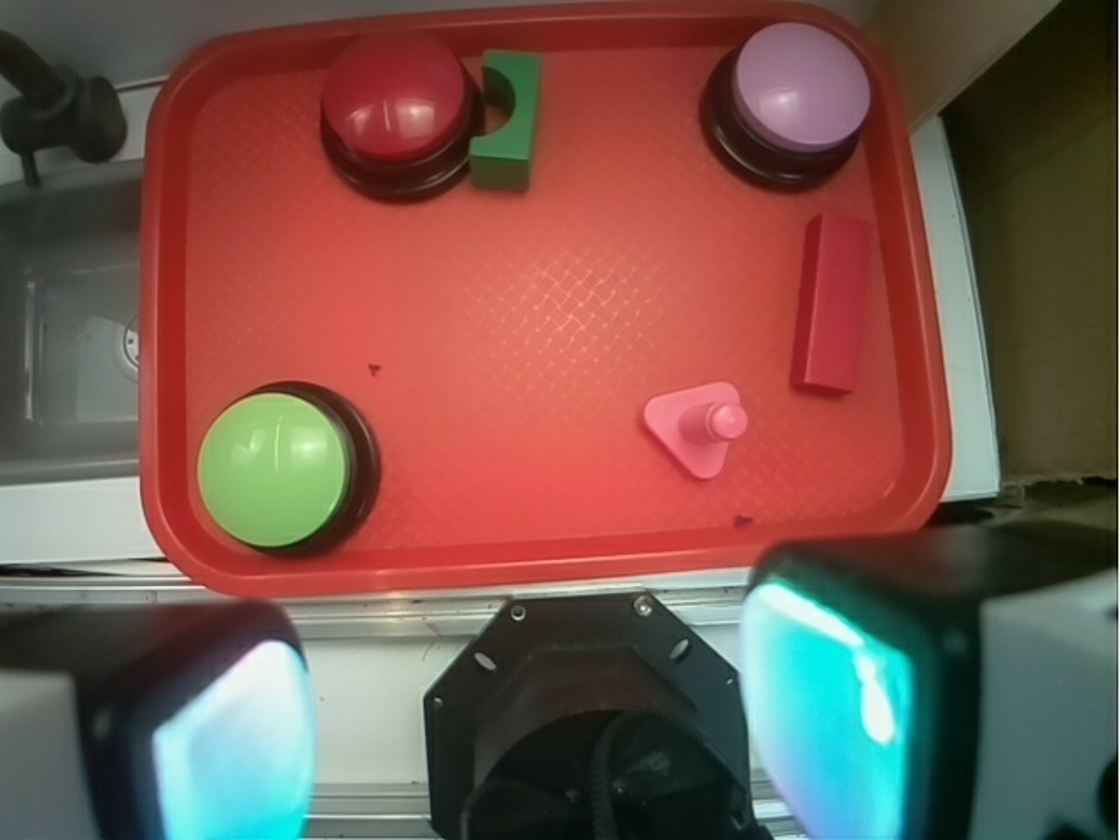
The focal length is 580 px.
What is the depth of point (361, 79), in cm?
27.1
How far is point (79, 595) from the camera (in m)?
0.29
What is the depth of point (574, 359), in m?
0.30
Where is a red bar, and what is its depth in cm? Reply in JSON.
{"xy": [835, 301], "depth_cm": 28.7}
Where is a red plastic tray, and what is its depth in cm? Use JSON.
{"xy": [525, 335], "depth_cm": 29.9}
